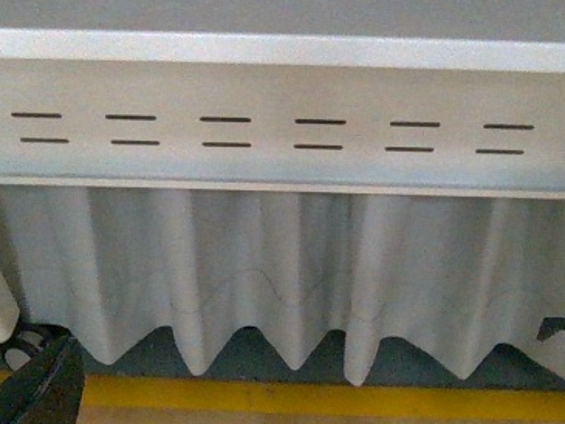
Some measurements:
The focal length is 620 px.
please estimate depth for the surface at (121, 347)
829 millimetres.
What's the distance from my viewpoint to the surface at (186, 158)?
614 millimetres.
Could you estimate how far the surface at (496, 319) is from the camera?
817 millimetres.
Estimate the distance between the camera and the surface at (401, 299).
815 millimetres.
If you stretched a string from the surface at (401, 299) straight to the surface at (496, 319), how long would it be?
127 millimetres.
Compare the depth of the surface at (327, 5) and the surface at (277, 242); which is closer to the camera?
The surface at (327, 5).
camera to the surface at (336, 291) distance pls
799 millimetres.
